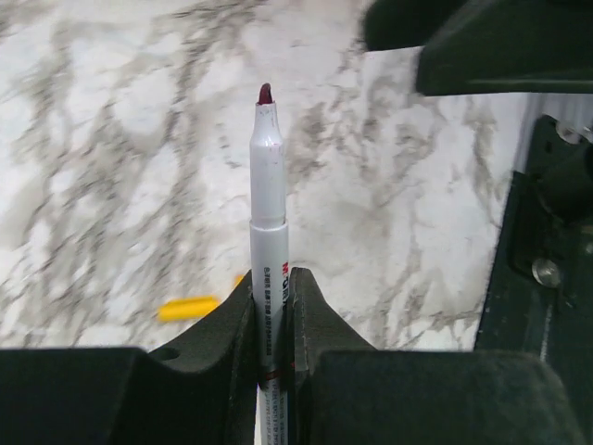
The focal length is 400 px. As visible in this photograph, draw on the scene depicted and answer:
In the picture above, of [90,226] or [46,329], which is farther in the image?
[90,226]

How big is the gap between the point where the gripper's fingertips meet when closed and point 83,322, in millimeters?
177

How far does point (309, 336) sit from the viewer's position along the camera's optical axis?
8.2 cm

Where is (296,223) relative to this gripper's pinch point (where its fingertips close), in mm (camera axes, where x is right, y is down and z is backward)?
(7, -19, -177)

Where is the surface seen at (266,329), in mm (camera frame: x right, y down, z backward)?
(-8, 28, -104)

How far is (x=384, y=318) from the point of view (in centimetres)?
32.0

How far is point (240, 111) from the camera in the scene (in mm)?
345

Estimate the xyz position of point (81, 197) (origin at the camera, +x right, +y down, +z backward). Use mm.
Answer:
(-153, -17, -284)

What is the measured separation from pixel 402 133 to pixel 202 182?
0.199m

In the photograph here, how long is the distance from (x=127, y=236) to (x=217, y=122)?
0.119 meters

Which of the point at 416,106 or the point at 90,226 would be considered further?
the point at 416,106

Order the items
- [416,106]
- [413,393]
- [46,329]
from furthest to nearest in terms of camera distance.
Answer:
[416,106]
[46,329]
[413,393]

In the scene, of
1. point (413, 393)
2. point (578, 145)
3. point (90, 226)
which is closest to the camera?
point (413, 393)

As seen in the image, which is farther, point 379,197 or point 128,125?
point 379,197

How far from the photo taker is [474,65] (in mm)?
109

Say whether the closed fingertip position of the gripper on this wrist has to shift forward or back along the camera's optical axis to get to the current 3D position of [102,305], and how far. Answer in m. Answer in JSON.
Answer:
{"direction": "forward", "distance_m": 0.117}

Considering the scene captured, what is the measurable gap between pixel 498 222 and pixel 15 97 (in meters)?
0.424

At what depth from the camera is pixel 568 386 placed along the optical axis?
0.344m

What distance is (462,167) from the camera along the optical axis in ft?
1.303

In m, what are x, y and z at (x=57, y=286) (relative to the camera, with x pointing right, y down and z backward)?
(-0.157, 0.042, -0.261)

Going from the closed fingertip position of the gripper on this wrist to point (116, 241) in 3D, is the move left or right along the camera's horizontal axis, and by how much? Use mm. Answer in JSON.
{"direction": "left", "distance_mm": 120}

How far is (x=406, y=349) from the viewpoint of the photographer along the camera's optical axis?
1.043ft

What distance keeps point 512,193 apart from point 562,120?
0.458 ft

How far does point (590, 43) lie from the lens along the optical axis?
110mm

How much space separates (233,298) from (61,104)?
0.274 meters

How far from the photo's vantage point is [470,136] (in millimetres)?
414

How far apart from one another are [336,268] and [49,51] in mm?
284
